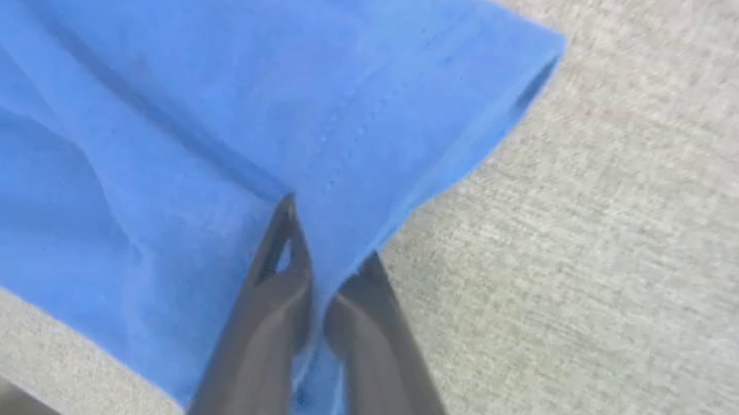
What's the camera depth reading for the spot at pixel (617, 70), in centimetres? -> The spot at pixel (617, 70) sits about 11.2 centimetres away.
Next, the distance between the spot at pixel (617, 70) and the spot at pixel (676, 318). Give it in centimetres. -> Close to 5.5 centimetres.
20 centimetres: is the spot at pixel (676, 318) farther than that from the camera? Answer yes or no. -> no
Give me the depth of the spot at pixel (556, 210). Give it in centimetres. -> It's 11.8 centimetres away.
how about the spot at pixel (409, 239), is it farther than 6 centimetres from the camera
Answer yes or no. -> yes
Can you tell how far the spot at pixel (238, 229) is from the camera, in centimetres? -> About 11.2 centimetres from the camera.
